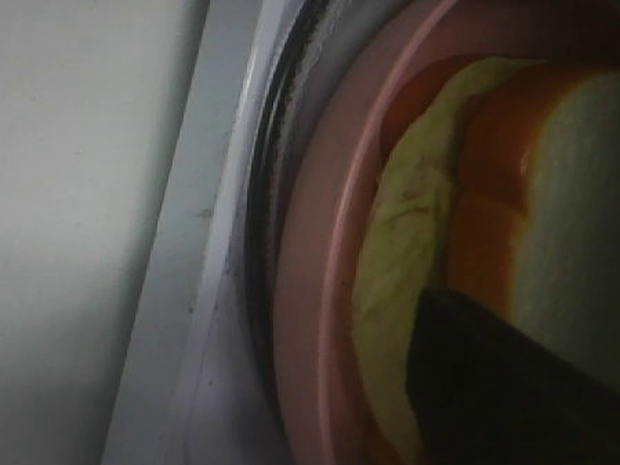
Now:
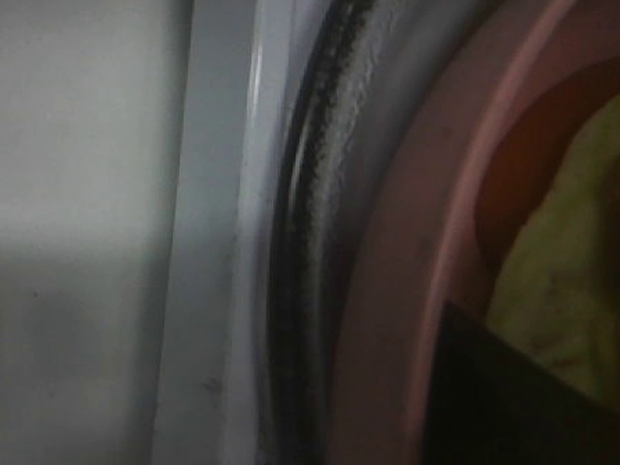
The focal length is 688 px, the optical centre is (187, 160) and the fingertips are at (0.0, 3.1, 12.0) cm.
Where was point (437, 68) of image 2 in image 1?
[371, 34]
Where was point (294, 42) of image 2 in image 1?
out of view
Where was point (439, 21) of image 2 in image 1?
[378, 4]
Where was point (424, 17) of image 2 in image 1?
out of view
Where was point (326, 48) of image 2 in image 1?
[312, 5]
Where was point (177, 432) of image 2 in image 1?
[172, 248]
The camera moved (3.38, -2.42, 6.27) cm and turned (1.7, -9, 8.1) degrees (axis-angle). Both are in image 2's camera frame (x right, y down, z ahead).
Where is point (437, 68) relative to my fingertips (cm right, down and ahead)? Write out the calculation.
In image 1: (371, 34)
Lens distortion: small
Corrected for the turn = (371, 34) rotated by (-1.7, 9, -8.1) degrees = (471, 15)
Shift in y = 15 − 68 = -53 px
Pixels from centre = 15 − 160 = -145 px
Depth = (focal length × move down − pixels from centre × move ahead) ÷ shift = (688 × (-2.42) − (-145) × 6.27) ÷ (-53) = (-1664.96 − (-909.15)) ÷ (-53) = -755.81 ÷ (-53) = 14.3 cm
Right of the camera = (x − centre x) × depth ÷ focal length = (437 − 187) × 14.3 ÷ 688 = 5.2 cm
Down from the camera = (y − centre y) × depth ÷ focal length = (68 − 160) × 14.3 ÷ 688 = -1.9 cm
Offset = (right, down, depth) − fingertips = (5.2, -1.9, 14.3) − (0.0, 3.1, 12.0) = (5.2, -5.0, 2.3) cm
If I closed now, would that point be between the fingertips? no
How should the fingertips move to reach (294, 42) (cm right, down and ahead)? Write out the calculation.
In image 1: out of view, so can't triangulate
Depth by eye ≈ 13.3 cm
Right of the camera = (x − centre x) × depth ÷ focal length = (294 − 187) × 13.3 ÷ 688 = 2.1 cm
Down from the camera = (y − centre y) × depth ÷ focal length = (42 − 160) × 13.3 ÷ 688 = -2.3 cm
Offset = (right, down, depth) − fingertips = (2.1, -2.3, 13.3) − (0.0, 3.1, 12.0) = (2.1, -5.4, 1.3) cm
If I closed now, would that point be between the fingertips? no
